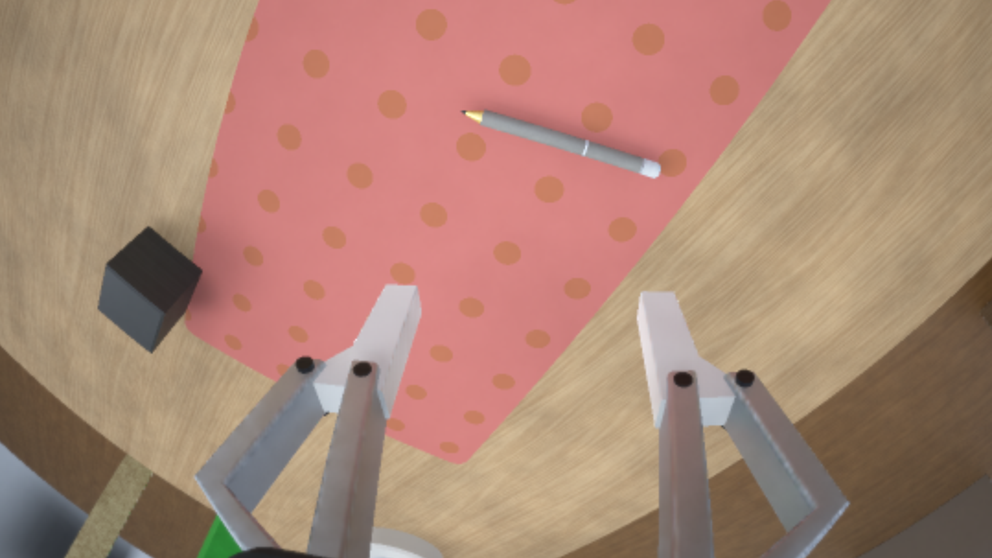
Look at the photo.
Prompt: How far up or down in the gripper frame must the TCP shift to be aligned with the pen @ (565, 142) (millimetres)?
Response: Up 11 mm.

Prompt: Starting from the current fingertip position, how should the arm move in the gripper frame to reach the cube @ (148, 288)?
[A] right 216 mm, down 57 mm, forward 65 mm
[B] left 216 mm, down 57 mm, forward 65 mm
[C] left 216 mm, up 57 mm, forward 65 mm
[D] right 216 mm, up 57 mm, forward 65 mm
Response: [B] left 216 mm, down 57 mm, forward 65 mm

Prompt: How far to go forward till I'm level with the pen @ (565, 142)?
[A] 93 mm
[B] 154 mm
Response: [A] 93 mm

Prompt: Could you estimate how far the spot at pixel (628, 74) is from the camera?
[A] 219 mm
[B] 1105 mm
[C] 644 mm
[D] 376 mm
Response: [A] 219 mm

